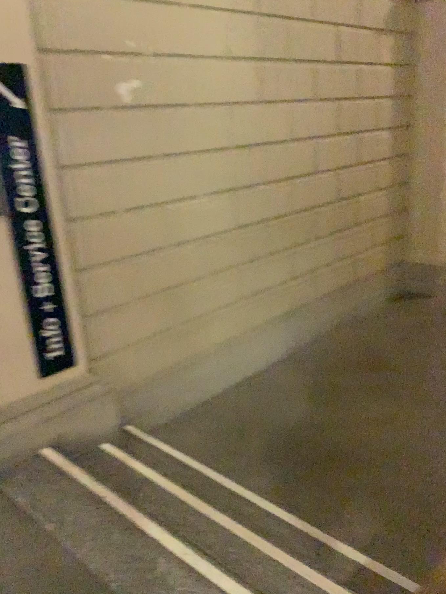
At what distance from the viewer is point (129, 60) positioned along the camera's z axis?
9.70ft

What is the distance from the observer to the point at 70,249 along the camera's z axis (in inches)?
114

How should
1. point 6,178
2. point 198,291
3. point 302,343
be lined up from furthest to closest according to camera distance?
point 302,343
point 198,291
point 6,178

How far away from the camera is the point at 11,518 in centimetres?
221

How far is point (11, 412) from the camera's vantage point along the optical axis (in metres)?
2.60

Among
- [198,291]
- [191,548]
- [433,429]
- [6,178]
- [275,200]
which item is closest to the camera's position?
[191,548]

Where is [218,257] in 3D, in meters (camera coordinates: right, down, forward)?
(-0.03, -0.28, 3.78)

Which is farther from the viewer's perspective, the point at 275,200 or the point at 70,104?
the point at 275,200

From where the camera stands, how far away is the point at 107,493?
2.29 metres

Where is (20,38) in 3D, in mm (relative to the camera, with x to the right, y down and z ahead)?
(-897, -1151, 2350)

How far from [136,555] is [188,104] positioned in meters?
2.57

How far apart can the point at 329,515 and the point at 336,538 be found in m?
0.19

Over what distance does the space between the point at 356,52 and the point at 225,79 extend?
171 cm

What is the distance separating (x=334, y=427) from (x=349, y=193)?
2.36 metres

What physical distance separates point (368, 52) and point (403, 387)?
2.99 m

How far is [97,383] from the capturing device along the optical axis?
2.96 metres

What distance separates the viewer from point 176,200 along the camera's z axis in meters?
3.40

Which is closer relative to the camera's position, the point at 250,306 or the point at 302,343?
the point at 250,306

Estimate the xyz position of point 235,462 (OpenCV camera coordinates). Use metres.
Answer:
(0.07, 0.98, 3.13)

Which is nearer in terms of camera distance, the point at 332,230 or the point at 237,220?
the point at 237,220

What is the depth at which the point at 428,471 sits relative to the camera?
9.69 ft

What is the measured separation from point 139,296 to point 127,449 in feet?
3.05

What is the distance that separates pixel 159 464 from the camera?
2890 millimetres
